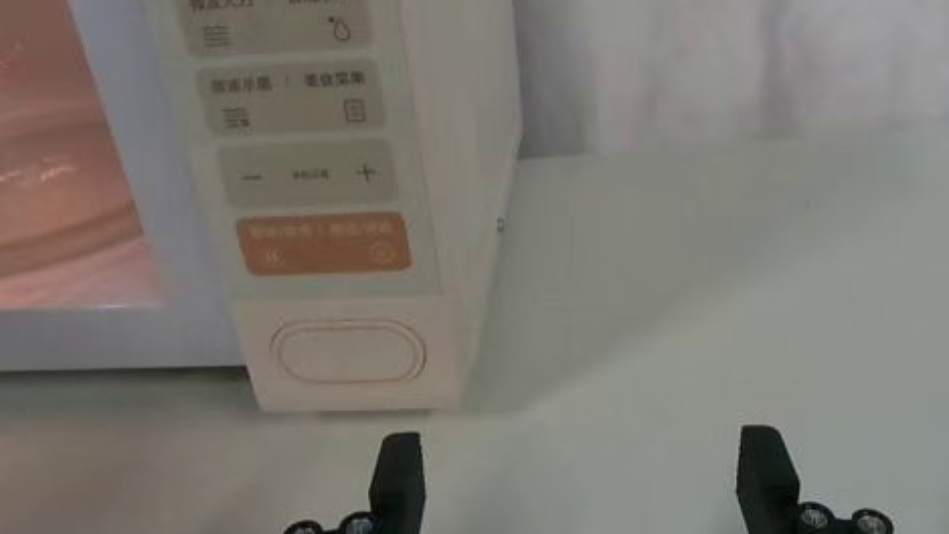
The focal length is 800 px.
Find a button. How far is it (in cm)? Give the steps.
Pixel: (334, 350)
Edge pixels: (272, 351), (423, 351)
Size in the image = 423 - 272 = 151 px
Actual size ≈ 5.6 cm
Depth = focal length * actual size / size in the image = 800 * 5.6 / 151 = 29.7 cm
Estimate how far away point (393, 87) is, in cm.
24.6
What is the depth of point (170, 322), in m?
0.318
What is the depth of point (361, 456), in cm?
30.0
